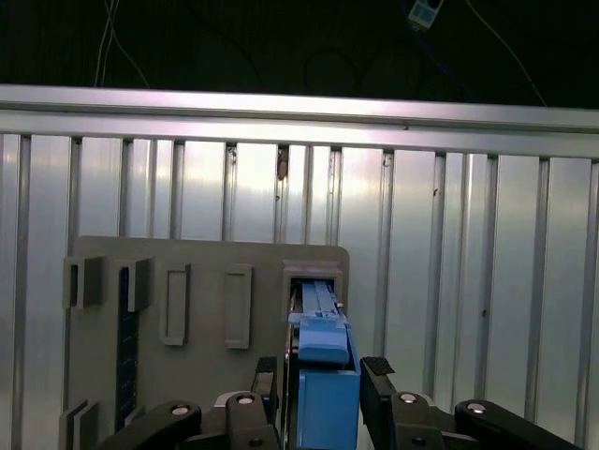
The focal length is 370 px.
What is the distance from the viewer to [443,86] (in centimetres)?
111.6

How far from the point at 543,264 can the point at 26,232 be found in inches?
15.84

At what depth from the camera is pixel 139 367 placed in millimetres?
277

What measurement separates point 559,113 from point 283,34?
1001 millimetres

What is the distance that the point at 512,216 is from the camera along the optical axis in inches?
11.15

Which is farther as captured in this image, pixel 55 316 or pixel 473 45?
pixel 473 45

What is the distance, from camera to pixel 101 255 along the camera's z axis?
0.276 m

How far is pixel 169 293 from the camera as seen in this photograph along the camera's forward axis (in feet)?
0.881

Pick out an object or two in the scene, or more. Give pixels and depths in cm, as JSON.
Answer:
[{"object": "disk", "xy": [325, 408], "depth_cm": 11.9}]

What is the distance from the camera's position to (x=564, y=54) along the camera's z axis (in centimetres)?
111.4

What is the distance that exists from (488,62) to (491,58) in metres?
0.016

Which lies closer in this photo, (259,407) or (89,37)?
(259,407)

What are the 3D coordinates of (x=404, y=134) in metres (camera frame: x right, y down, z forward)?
(0.082, -0.072, 0.282)

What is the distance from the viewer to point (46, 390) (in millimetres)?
287

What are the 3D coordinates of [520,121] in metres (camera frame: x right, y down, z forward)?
(0.169, -0.081, 0.277)

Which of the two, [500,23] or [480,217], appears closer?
[480,217]

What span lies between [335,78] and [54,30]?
0.871 metres

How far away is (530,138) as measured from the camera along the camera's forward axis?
280 mm
